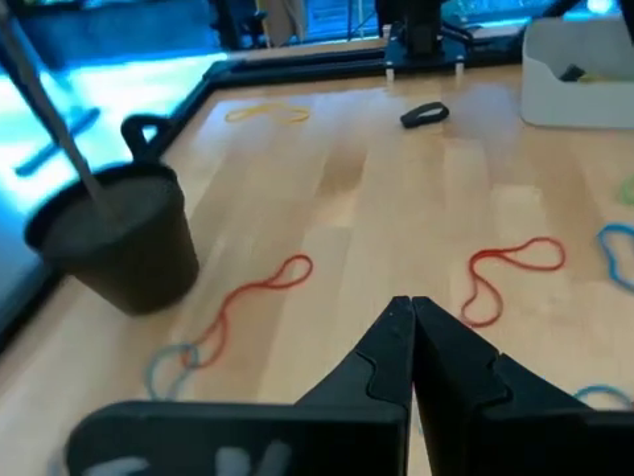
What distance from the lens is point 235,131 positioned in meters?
0.633

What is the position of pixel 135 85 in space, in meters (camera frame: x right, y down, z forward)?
(-1.376, -1.165, 3.410)

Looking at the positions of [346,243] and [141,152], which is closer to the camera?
[346,243]

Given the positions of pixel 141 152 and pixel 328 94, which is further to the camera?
pixel 328 94

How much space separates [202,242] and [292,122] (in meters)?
0.252

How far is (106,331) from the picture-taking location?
0.391 meters

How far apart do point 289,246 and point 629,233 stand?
0.310 metres

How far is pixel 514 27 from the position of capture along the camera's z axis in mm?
706

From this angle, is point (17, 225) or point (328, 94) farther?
point (17, 225)

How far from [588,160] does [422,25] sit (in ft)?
1.095

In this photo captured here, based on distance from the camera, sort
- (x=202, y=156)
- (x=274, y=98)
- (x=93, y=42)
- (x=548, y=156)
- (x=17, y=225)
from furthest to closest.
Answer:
1. (x=93, y=42)
2. (x=17, y=225)
3. (x=274, y=98)
4. (x=202, y=156)
5. (x=548, y=156)

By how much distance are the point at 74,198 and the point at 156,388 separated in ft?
0.601

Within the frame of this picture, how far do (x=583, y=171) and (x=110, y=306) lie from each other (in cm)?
48.6

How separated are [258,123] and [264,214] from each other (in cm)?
22.0

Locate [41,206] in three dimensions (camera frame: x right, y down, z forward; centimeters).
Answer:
(-22.7, -2.6, 37.7)

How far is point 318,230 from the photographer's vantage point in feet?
1.425

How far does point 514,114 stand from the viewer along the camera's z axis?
1.716 ft

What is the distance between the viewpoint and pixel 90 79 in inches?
144.42

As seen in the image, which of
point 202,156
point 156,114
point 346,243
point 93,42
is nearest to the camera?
point 346,243

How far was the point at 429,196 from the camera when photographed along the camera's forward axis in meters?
0.440

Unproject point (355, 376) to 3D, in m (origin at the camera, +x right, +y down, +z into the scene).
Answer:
(0.006, 0.021, 0.065)

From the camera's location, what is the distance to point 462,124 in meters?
0.528

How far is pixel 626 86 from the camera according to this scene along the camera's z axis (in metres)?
0.417
